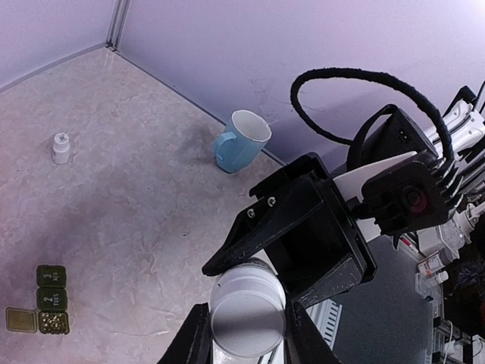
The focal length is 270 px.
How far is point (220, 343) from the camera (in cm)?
8.4
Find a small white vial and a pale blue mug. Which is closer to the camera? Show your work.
Small white vial: pixel (61, 148), depth ~ 35.6 cm
Pale blue mug: pixel (241, 136), depth ~ 45.7 cm
Compare the depths: 35.6 < 45.7
Answer: small white vial
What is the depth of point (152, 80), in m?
0.62
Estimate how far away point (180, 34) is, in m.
0.61
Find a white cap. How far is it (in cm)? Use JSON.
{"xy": [248, 320], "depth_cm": 8.5}
